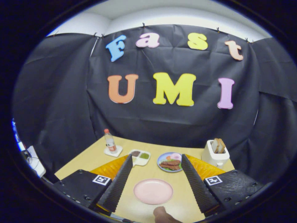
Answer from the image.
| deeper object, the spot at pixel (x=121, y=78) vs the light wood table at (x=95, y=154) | the spot at pixel (x=121, y=78) |
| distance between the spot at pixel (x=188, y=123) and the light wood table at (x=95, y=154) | 0.818 meters |
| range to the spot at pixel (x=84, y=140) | 0.975 meters |
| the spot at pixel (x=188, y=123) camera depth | 0.806 meters |
